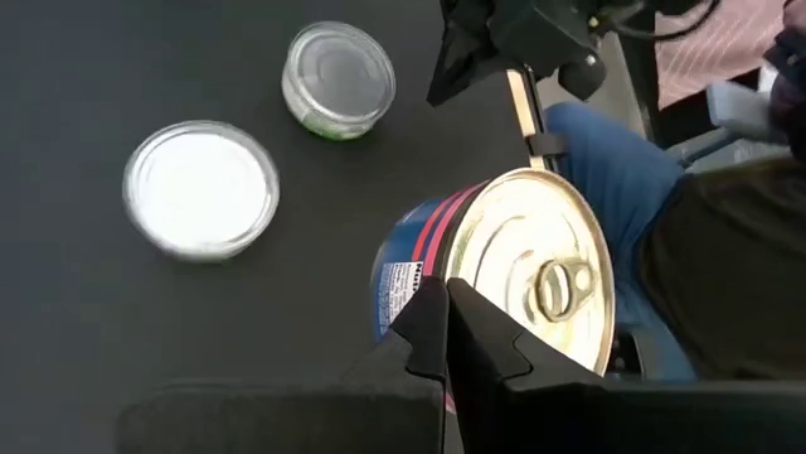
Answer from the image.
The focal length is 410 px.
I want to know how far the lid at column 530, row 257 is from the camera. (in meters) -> around 0.135 meters
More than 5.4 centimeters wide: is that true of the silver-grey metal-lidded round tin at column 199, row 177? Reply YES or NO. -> YES
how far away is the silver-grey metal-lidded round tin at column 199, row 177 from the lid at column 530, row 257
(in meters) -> around 0.210 meters
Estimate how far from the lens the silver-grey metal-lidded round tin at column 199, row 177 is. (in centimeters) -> around 25.1 centimeters
